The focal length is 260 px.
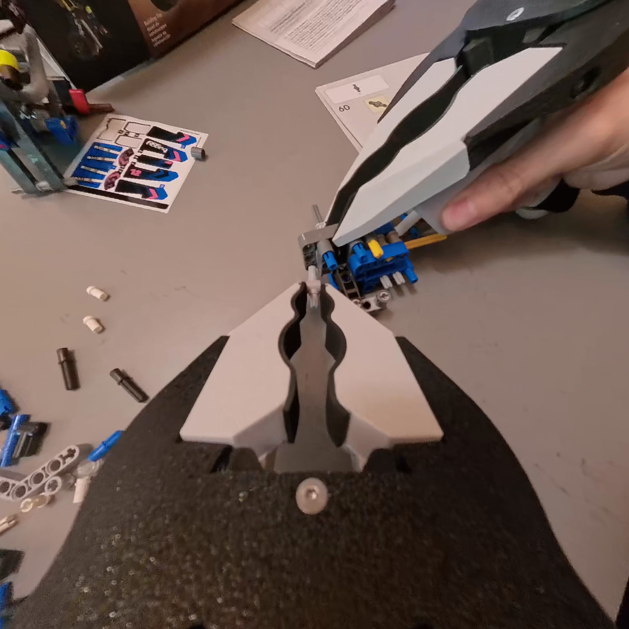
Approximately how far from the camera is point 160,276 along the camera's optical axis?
168 millimetres

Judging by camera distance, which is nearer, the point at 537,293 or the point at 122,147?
the point at 537,293

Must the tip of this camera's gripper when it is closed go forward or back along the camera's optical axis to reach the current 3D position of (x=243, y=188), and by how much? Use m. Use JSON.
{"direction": "forward", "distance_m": 0.041}

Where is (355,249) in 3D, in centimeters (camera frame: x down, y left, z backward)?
(-3.3, -2.1, -13.4)

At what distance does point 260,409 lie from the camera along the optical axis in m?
0.071

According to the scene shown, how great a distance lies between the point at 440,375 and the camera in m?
0.081

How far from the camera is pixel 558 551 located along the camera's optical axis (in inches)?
1.82

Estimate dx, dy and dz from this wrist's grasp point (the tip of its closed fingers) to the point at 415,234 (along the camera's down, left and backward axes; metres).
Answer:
(-0.035, -0.062, -0.009)

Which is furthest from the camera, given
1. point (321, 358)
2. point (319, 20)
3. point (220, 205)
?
point (319, 20)

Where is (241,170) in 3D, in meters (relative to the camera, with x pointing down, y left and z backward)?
(-0.108, 0.054, -0.198)

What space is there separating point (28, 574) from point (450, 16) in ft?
1.719

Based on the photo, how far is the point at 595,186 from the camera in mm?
149

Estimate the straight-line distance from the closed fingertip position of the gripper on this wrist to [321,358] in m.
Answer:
0.040

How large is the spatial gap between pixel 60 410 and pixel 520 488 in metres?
0.198

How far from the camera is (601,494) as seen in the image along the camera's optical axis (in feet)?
0.441

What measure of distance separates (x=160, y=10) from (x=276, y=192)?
191mm

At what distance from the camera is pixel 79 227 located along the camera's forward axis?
17.8 cm

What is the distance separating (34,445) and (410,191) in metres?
0.217

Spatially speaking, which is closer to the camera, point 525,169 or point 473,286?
point 525,169

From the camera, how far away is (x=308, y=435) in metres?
0.140

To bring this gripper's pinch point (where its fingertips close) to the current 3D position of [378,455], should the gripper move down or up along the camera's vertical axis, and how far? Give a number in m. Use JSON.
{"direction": "down", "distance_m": 0.046}

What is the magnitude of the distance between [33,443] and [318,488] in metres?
0.164

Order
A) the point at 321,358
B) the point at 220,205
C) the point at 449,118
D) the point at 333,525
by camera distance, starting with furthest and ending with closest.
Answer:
the point at 220,205 > the point at 321,358 > the point at 449,118 > the point at 333,525

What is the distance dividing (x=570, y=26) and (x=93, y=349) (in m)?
0.256

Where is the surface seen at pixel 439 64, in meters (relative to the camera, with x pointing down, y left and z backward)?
(-0.126, -0.063, -0.133)

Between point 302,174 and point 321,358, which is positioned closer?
point 321,358

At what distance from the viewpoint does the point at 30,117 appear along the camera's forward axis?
0.560 ft
